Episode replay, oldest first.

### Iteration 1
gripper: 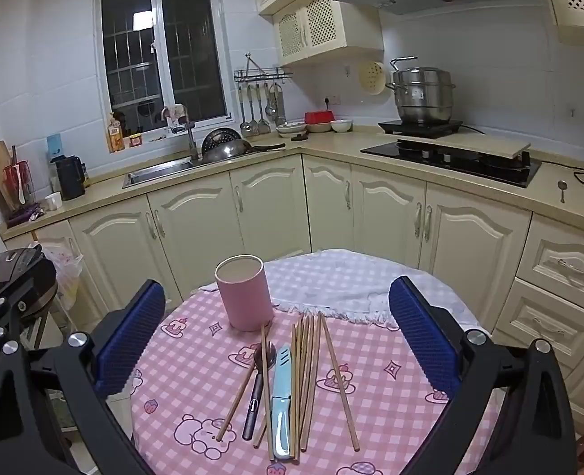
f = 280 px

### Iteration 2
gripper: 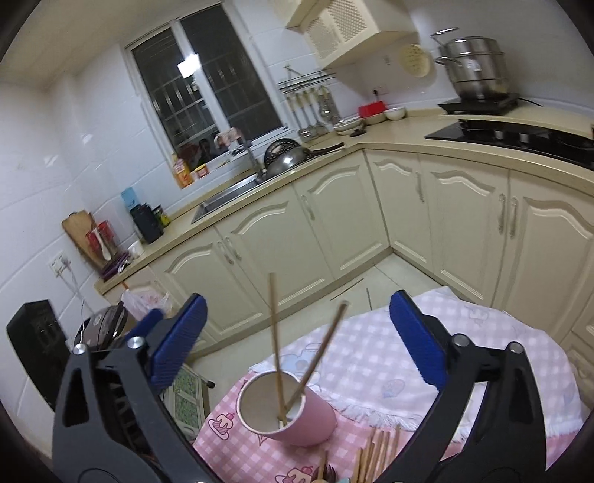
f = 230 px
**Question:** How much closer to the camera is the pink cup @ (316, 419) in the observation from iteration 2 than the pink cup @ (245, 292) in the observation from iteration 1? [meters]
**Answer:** 0.240m

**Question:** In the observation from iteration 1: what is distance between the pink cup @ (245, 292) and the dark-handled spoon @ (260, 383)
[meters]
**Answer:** 0.143m

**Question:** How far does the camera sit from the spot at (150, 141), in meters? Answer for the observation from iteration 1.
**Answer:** 1.577m

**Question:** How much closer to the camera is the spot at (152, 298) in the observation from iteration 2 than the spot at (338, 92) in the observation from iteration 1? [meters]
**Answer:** 0.831m

